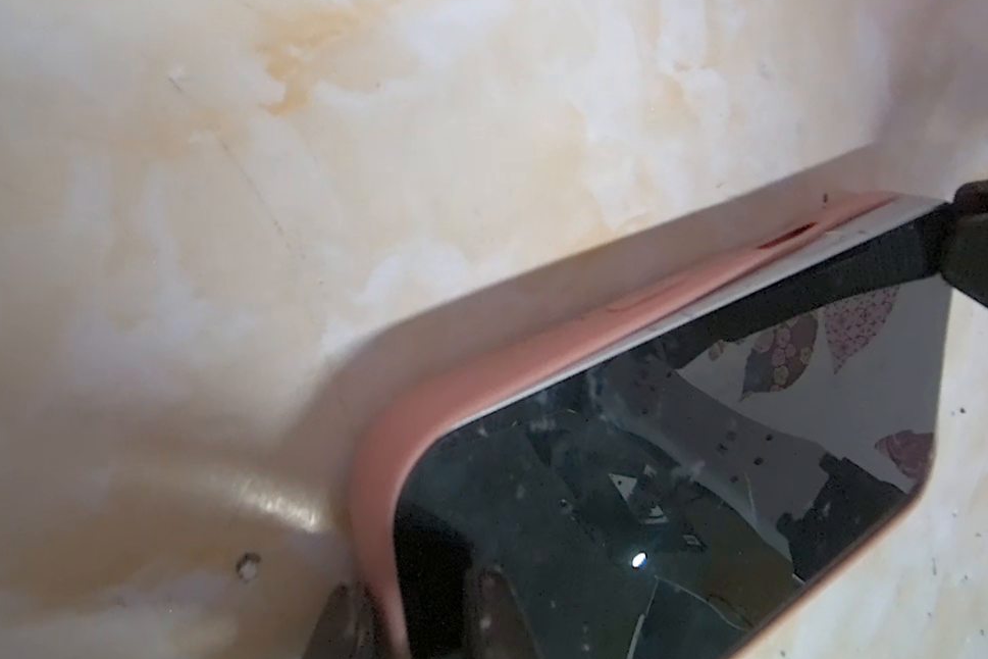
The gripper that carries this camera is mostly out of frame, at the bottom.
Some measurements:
The sideways correction needed to align the end effector with the pink-cased phone located at [507, 374] is 1.5 cm to the right.
